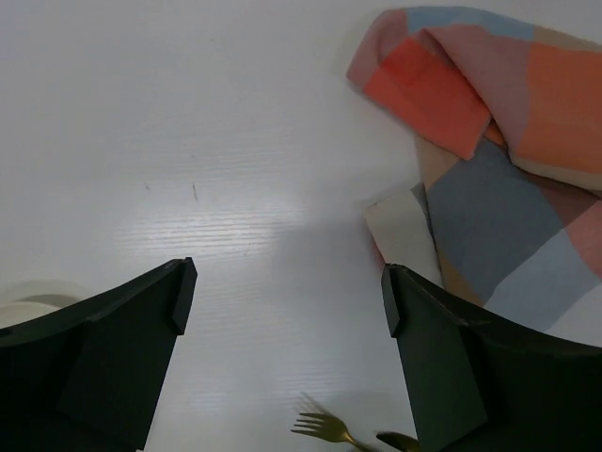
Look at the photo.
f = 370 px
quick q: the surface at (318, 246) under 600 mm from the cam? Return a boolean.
true
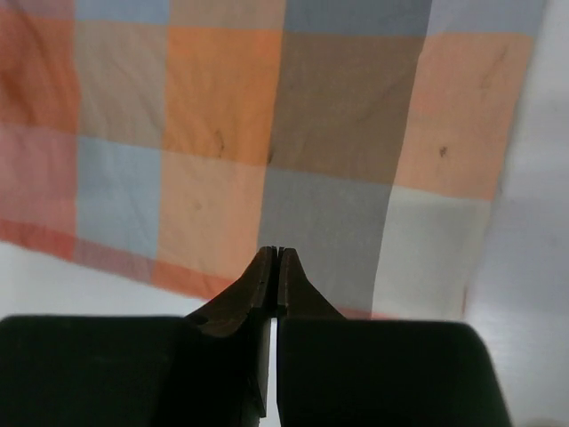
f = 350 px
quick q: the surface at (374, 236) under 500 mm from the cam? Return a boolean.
true
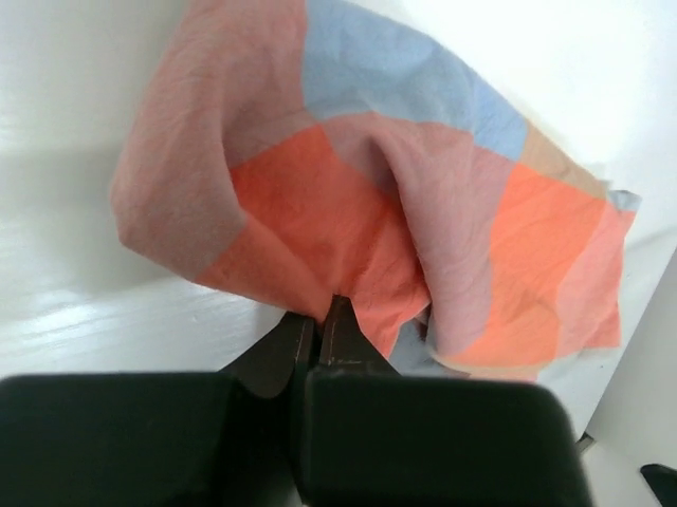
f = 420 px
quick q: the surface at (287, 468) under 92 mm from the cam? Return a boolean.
true
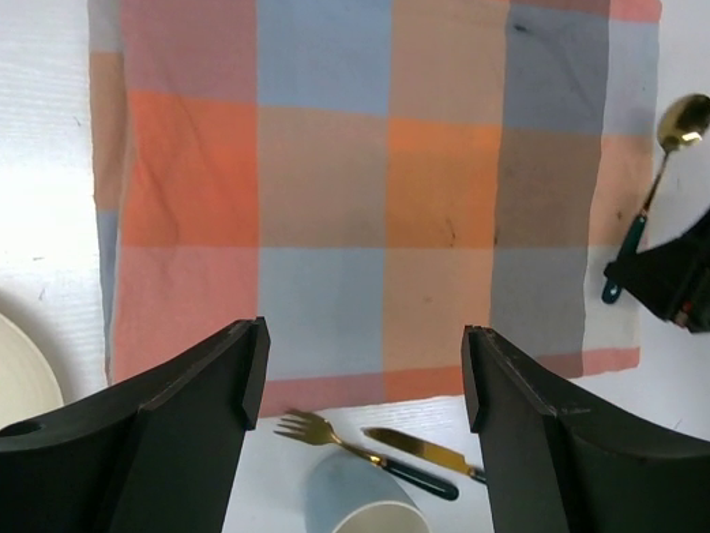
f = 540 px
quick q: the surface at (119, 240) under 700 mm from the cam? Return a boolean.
true
